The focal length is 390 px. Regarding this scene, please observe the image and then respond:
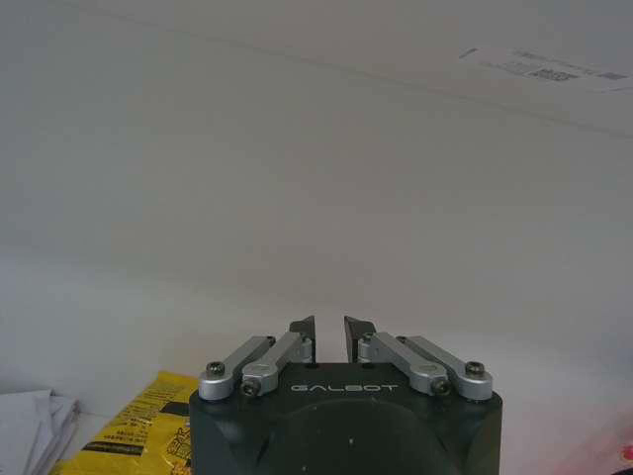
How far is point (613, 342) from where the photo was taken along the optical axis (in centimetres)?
35.0

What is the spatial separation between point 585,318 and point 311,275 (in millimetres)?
249

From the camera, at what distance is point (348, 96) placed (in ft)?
0.98

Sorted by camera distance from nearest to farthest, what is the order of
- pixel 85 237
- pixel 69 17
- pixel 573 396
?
pixel 69 17
pixel 85 237
pixel 573 396

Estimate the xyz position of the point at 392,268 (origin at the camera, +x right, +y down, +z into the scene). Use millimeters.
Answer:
(69, 24, 331)

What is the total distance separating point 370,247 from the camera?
327mm

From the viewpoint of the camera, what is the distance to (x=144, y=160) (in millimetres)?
304

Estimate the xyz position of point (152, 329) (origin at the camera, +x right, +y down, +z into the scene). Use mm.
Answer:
(-139, 78, 338)

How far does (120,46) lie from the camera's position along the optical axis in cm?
28.4

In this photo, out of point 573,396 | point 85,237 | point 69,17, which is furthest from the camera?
point 573,396

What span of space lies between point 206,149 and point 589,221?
1.061 feet

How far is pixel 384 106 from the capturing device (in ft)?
0.99

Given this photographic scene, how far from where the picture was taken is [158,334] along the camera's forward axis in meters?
0.34

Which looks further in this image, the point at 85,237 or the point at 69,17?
the point at 85,237

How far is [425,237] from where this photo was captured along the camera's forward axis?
0.33m

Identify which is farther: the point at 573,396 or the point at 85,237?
the point at 573,396

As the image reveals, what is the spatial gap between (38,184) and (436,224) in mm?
324

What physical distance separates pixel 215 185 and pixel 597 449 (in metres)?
0.44

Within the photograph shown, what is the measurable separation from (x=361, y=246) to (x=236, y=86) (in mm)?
161

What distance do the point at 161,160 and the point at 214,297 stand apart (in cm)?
12.1

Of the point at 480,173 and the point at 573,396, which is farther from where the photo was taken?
the point at 573,396

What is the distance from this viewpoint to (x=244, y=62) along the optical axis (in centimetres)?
29.1

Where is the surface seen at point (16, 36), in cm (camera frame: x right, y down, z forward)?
(-21.1, -14.6, 27.5)
